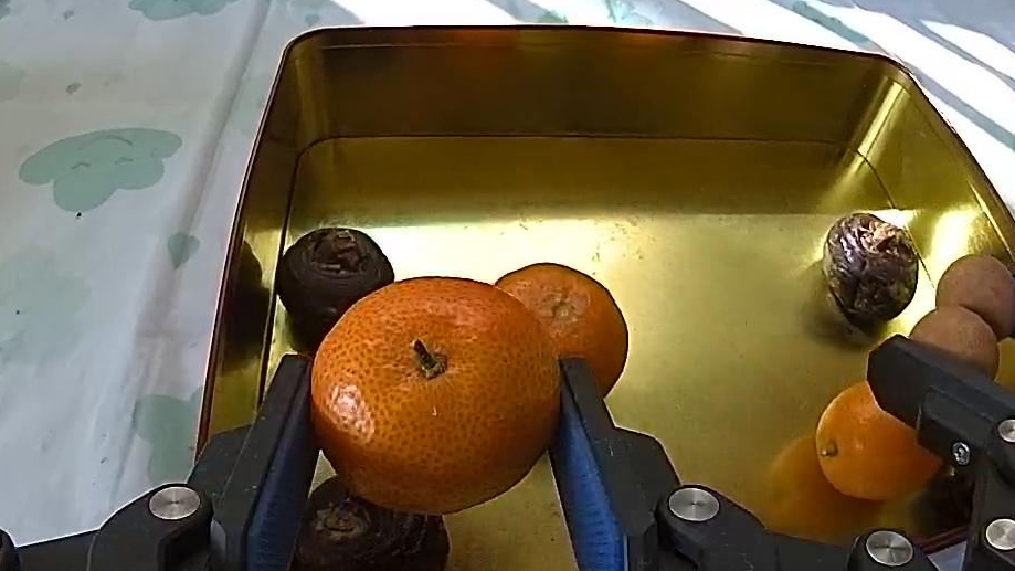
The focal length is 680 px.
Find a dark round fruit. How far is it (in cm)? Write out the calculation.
Position in the image: (331, 268)
Opposite edges: (287, 310), (370, 239)
Size in pixels = √((370 − 287)² + (310 − 239)²) = 109 px
Actual size ≈ 3.1 cm
Depth = focal length × actual size ÷ size in pixels = 680 × 3.1 ÷ 109 = 19.3 cm
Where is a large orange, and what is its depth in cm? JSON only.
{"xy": [436, 388], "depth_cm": 9.7}
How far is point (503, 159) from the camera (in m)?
0.246
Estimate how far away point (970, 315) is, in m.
0.120
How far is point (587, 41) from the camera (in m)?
0.223
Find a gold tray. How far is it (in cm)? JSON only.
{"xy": [688, 169], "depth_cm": 24.4}
